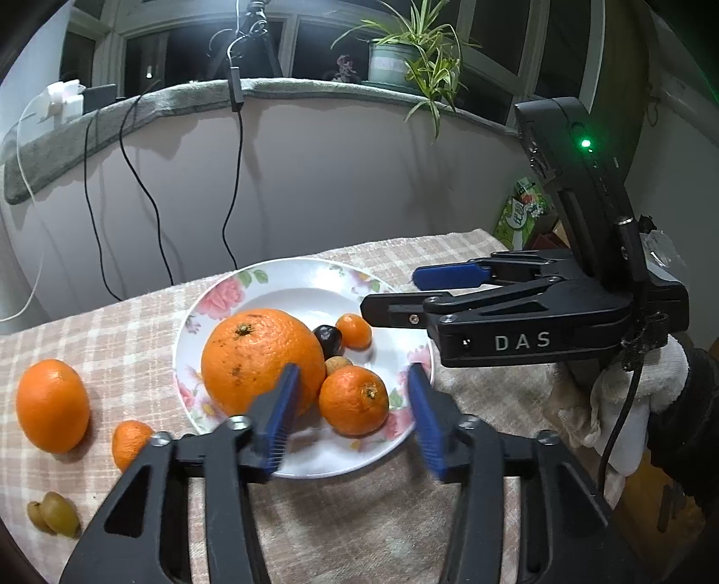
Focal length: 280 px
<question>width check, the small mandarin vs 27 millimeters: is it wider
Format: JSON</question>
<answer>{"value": true}</answer>
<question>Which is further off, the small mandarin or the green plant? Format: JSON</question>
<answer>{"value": "green plant"}</answer>
